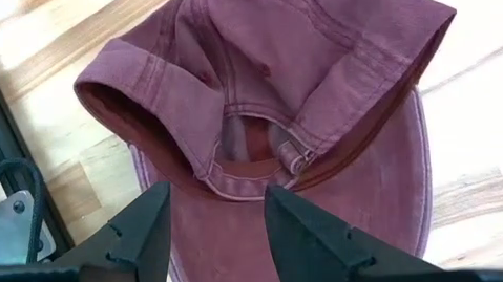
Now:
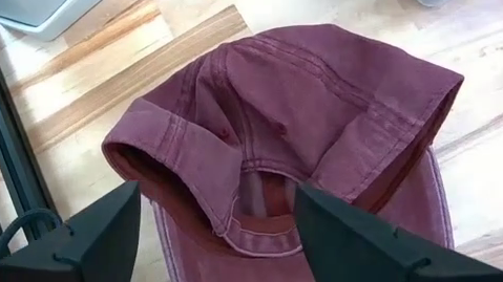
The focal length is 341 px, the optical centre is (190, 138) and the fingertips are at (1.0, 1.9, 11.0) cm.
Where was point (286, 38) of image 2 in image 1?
out of view
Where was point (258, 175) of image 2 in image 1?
[241, 119]
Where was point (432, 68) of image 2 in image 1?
[422, 2]
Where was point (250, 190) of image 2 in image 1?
[233, 134]
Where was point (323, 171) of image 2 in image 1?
[307, 114]
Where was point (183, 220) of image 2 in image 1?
[162, 163]
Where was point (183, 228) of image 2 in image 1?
[163, 171]
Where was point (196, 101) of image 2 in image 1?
[176, 41]
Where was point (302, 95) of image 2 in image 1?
[288, 34]
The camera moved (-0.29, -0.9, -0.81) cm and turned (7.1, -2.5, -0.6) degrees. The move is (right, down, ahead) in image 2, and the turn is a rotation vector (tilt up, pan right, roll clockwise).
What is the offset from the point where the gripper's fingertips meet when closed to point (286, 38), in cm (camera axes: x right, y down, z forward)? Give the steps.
In image 1: out of view, so can't triangulate
Depth ~ 20.1 cm
Right of the camera = (x - centre x) * depth / focal length = (286 - 190) * 20.1 / 341 = 5.7 cm
Down from the camera = (y - centre y) * depth / focal length = (38 - 138) * 20.1 / 341 = -5.9 cm
Offset = (right, down, depth) - fingertips = (5.7, -5.9, 20.1) - (1.0, 1.9, 11.0) = (4.7, -7.8, 9.1) cm
Between the fingers? no
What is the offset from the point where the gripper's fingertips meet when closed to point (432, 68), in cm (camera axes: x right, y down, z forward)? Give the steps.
In image 1: (422, 2)
Lens distortion: small
Without the rotation = (422, 2) rotated by (-7.1, 2.5, 0.6) degrees = (436, 48)
Shift in y = 48 - 68 = -20 px
Pixels from centre = 48 - 138 = -90 px
Depth = (focal length * move down - pixels from centre * move ahead) / shift = (341 * (-0.9) - (-90) * (-0.81)) / (-20) = (-306.9 - 72.9) / (-20) = -379.8 / (-20) = 19.0 cm
Right of the camera ~ 13.6 cm
Down from the camera ~ -4.0 cm
Offset = (right, down, depth) - fingertips = (13.6, -4.0, 19.0) - (1.0, 1.9, 11.0) = (12.6, -5.9, 8.0) cm
Between the fingers? no
